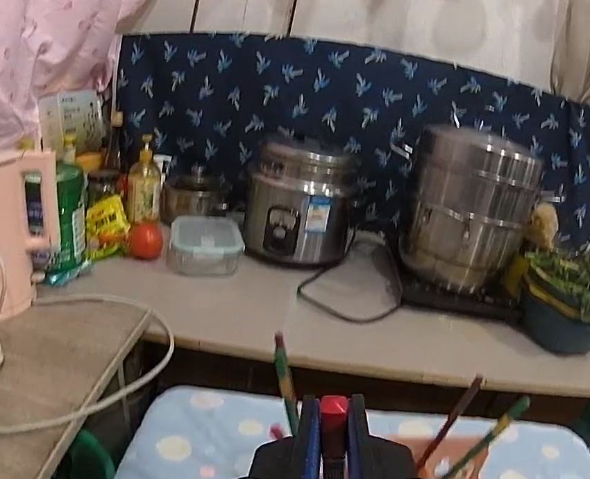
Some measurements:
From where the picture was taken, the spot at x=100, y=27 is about 90.1 cm away.
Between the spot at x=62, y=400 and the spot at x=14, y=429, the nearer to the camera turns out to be the spot at x=14, y=429.
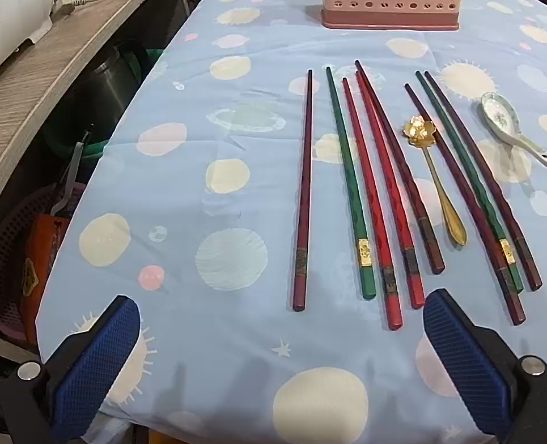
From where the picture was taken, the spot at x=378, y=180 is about 25.1 cm away.
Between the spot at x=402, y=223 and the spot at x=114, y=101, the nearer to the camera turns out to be the spot at x=402, y=223.
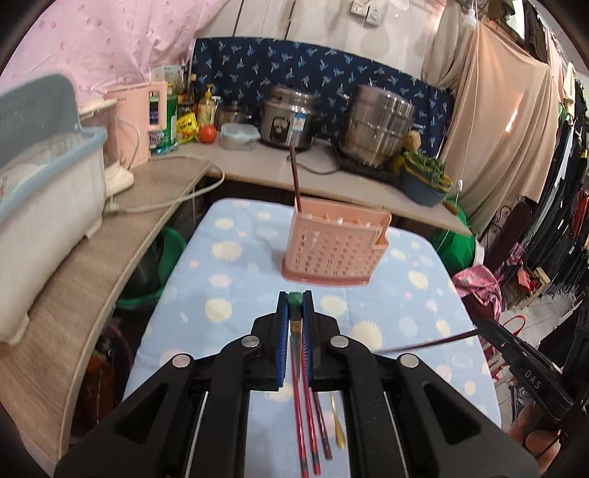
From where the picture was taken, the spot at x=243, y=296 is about 37.8 cm away.
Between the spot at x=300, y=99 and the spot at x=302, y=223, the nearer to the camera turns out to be the spot at x=302, y=223.
